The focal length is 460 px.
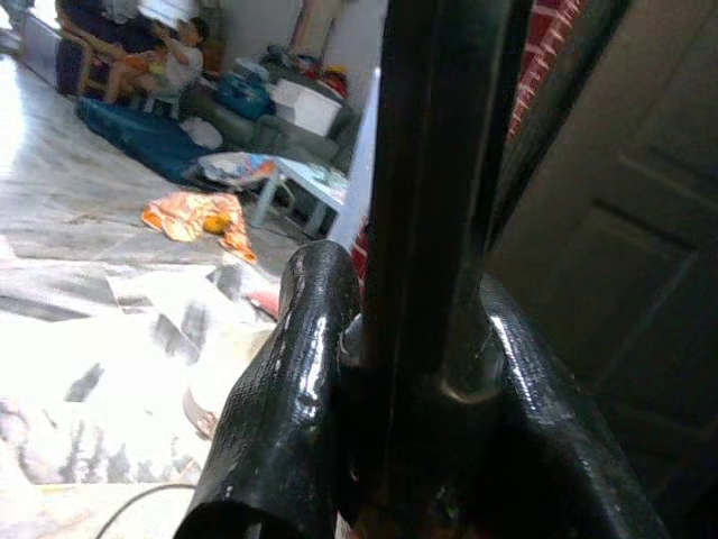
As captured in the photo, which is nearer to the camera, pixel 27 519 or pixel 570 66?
pixel 570 66

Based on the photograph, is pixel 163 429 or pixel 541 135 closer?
pixel 541 135

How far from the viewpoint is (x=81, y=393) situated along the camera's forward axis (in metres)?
1.14

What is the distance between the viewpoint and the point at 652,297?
0.86 m

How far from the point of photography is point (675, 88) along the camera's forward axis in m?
0.70

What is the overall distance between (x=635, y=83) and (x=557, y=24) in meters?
0.18

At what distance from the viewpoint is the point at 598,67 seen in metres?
0.67

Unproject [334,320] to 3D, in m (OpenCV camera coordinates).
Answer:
(-0.004, 0.008, 0.070)

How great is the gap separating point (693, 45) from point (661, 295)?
432mm

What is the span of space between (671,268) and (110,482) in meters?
1.21

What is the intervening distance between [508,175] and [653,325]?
1.457ft

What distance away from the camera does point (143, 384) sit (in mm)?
1255

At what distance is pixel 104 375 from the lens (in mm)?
1226

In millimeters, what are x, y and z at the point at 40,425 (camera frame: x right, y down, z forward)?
(-725, 348, 1023)

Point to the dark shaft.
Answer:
(432,170)

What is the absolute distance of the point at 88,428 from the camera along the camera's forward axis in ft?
3.50

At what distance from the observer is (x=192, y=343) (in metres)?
1.50
